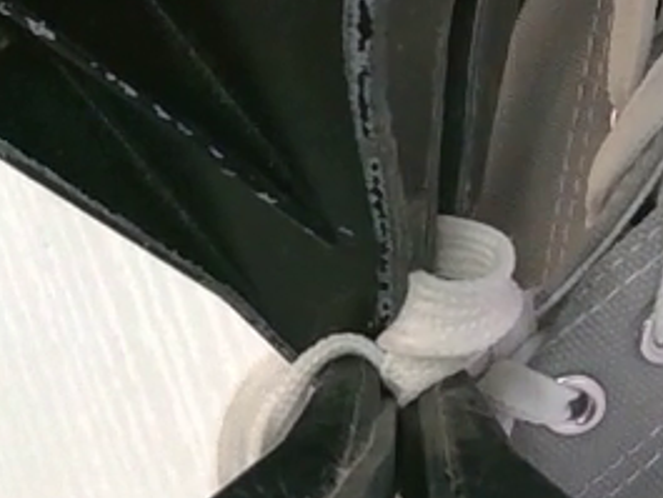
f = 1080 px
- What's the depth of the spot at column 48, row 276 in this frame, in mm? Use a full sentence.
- The range from the camera to the spot at column 48, row 276 is 257 millimetres.
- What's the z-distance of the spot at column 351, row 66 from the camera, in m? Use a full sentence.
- The camera is separated from the spot at column 351, row 66 by 0.103 metres.
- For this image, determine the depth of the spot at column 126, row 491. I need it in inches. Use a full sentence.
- In this image, the depth of the spot at column 126, row 491 is roughly 9.8 inches.
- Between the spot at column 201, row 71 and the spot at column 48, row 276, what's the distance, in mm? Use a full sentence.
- The 3D distance between the spot at column 201, row 71 and the spot at column 48, row 276 comes to 144 millimetres.
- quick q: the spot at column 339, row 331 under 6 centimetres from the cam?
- no
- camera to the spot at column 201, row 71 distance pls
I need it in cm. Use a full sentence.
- The spot at column 201, row 71 has a depth from the camera of 12.5 centimetres.
